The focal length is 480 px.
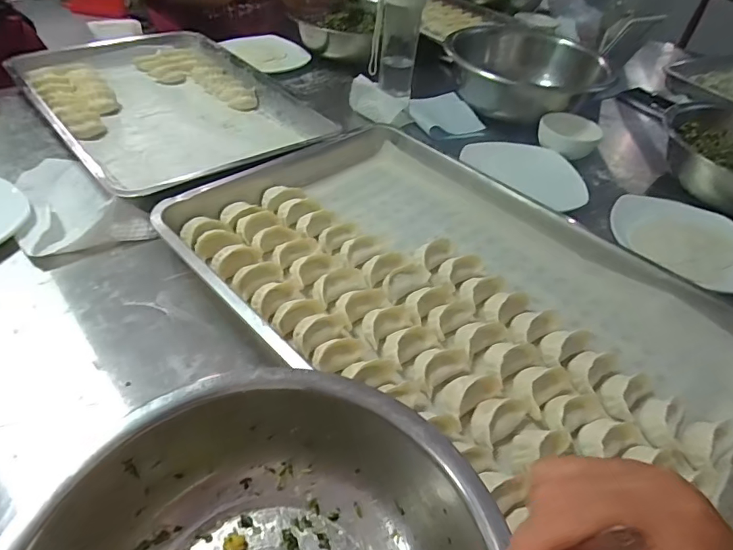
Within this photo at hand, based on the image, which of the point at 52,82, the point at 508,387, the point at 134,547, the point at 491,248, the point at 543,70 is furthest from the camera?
the point at 543,70

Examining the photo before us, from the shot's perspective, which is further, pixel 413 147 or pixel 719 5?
pixel 719 5

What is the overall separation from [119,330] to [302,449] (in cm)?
23.3

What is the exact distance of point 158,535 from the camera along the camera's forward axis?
0.33m

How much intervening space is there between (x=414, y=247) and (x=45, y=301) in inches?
16.11

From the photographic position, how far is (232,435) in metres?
0.35

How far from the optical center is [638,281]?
55.6 cm

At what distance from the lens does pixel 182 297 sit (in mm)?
507

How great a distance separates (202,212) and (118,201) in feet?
0.30

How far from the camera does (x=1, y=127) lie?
0.74 metres

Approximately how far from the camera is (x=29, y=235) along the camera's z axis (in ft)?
1.78

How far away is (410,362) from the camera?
0.46 meters

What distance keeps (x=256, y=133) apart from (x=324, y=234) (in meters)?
0.30

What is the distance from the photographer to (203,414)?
1.099 feet

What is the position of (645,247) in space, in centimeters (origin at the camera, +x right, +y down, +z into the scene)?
(37.1, -3.7, 63.6)

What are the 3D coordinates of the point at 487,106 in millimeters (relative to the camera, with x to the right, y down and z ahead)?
(222, -308, 872)

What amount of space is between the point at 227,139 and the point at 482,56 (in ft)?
1.78

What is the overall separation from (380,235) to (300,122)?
0.28 meters

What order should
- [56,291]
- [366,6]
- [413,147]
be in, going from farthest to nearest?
1. [366,6]
2. [413,147]
3. [56,291]

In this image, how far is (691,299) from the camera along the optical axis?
0.53m

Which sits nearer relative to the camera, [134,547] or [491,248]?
[134,547]

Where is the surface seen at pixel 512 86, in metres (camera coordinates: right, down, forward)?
(0.263, -0.340, 0.861)

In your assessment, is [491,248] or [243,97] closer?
[491,248]
